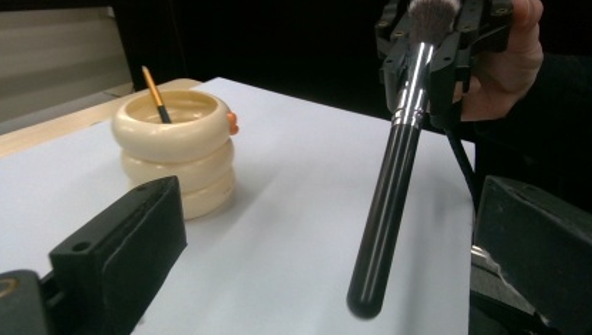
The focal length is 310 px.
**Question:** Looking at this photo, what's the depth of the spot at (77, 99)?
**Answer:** around 1.481 metres

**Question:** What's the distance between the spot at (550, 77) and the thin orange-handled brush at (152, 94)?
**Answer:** around 0.345 metres

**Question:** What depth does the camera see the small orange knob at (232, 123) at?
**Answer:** around 0.283 metres

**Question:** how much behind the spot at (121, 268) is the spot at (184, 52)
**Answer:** around 1.348 metres

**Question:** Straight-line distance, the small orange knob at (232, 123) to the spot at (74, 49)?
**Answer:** around 1.565 metres

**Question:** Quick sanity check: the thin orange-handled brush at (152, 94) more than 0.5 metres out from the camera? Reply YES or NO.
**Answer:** NO

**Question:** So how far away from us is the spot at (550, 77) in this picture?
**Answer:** around 0.247 metres

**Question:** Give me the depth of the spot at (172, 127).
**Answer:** around 0.245 metres

